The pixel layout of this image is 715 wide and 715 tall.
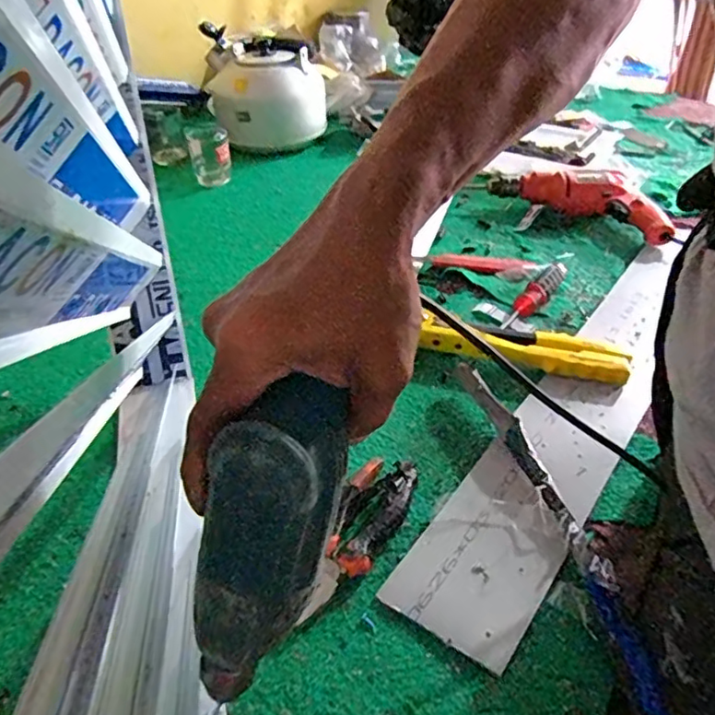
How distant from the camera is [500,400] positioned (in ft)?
1.98

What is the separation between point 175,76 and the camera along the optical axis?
1.36m

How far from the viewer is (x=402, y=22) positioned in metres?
1.26

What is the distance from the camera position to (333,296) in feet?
0.81

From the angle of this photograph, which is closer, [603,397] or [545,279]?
[603,397]

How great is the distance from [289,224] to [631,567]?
65.2cm

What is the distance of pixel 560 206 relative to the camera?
879 millimetres

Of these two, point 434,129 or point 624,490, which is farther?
point 624,490

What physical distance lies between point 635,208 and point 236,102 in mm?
689

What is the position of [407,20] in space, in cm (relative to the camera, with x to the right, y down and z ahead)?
(10.7, -72.1, 126.9)

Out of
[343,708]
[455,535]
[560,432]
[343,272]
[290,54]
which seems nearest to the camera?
[343,272]

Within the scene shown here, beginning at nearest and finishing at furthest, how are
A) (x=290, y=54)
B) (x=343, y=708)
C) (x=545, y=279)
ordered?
1. (x=343, y=708)
2. (x=545, y=279)
3. (x=290, y=54)

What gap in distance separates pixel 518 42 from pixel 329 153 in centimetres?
87.3

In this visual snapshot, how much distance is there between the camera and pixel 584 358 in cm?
61.3

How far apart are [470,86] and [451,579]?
0.34m

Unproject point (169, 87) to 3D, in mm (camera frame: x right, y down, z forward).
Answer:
(-409, -590, 1281)

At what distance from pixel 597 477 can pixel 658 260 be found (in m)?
0.41

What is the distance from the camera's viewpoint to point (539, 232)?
2.812 ft

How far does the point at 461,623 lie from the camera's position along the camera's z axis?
0.42 m

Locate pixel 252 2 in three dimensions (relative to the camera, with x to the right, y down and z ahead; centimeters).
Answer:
(-26.1, -87.5, 145.3)

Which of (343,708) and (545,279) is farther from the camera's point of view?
(545,279)

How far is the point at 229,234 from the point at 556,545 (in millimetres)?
632

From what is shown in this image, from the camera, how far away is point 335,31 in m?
1.53
